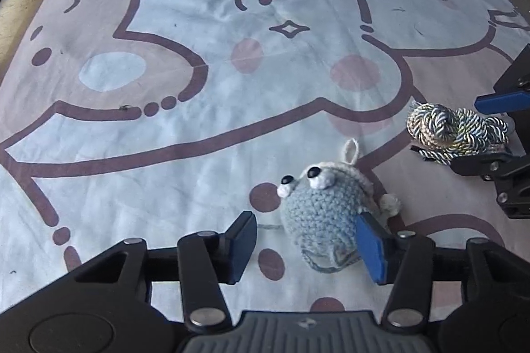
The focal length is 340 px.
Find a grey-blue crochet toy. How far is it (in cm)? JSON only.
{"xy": [320, 206], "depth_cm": 15.8}
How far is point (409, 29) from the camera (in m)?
0.341
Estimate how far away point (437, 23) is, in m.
0.363
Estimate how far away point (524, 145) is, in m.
0.281
